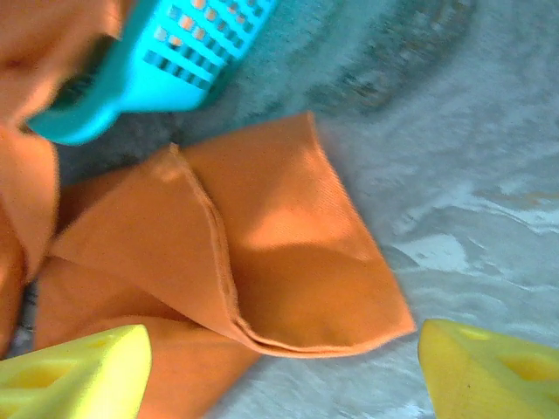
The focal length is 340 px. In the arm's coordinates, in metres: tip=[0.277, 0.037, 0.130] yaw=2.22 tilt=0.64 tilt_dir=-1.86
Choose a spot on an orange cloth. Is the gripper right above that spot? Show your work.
Orange cloth: pixel (230, 243)
Going straight down, the gripper lands at: (361, 281)
Error right in the image ≈ -0.072 m
Error up in the image ≈ 0.022 m
Image right, in the arm's axes = (cos(yaw), sin(yaw)) = (cos(2.22), sin(2.22)) = (-0.605, 0.797)
Image up, in the arm's axes = (-sin(yaw), cos(yaw)) = (-0.797, -0.605)
Move = error right × image right + error up × image up = -0.072 × (-0.605, 0.797) + 0.022 × (-0.797, -0.605) = (0.026, -0.071) m
New position = tip + move = (0.277, 0.037) + (0.026, -0.071) = (0.303, -0.034) m
Length of the move = √(0.026² + (-0.071)²) = 0.076 m
Lined up (within 0.02 m)? 0.076 ≥ 0.02, so no
